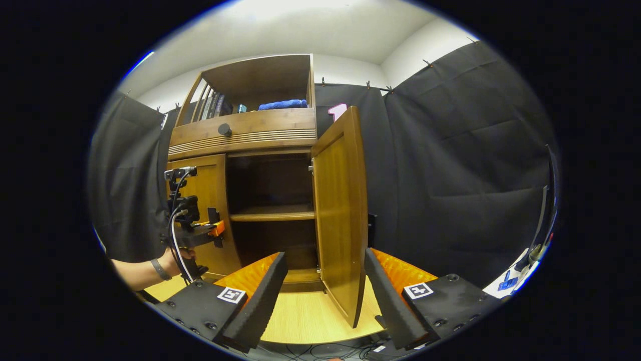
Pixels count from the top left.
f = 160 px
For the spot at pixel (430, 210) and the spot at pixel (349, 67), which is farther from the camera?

spot at pixel (349, 67)

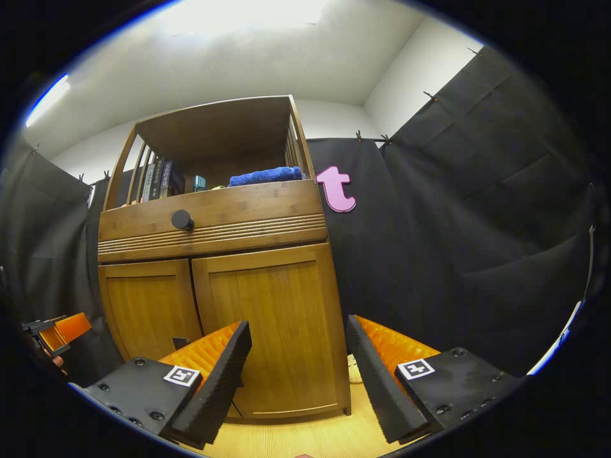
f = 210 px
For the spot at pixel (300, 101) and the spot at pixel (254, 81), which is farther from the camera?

spot at pixel (300, 101)

